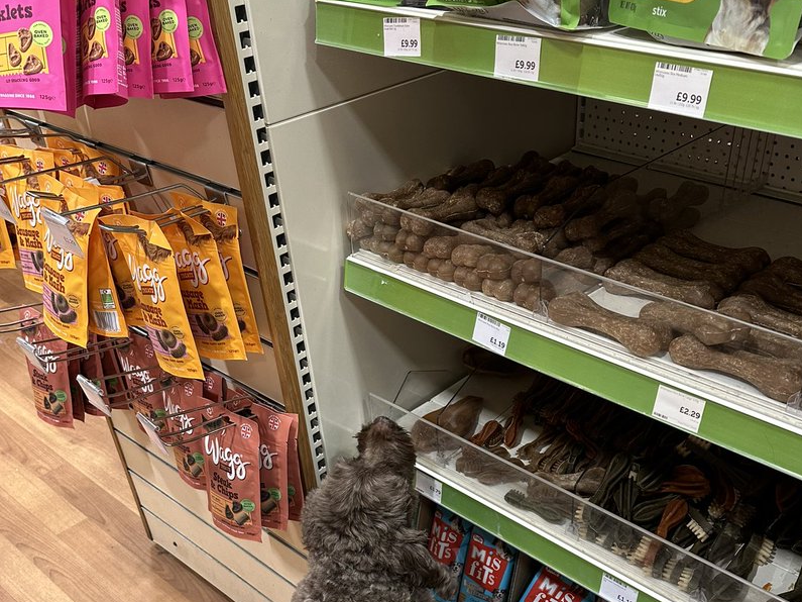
- Would you say the surface at (665, 45) sits under 1.2 metres away from the camera?
- Yes.
- dist the orange dog treat packet at (158, 295) to the surface at (665, 45)?
- 0.612 metres.
- Depth reading at the orange dog treat packet at (158, 295)?
- 1.145 metres.
- The surface at (278, 57) is how far from the camera?
- 1.037 metres.
- Determine whether the surface at (365, 219) is located at a distance greater than 2.6 metres from the camera.
- No.
- Give me the depth of the surface at (267, 218).
- 1.098 metres.
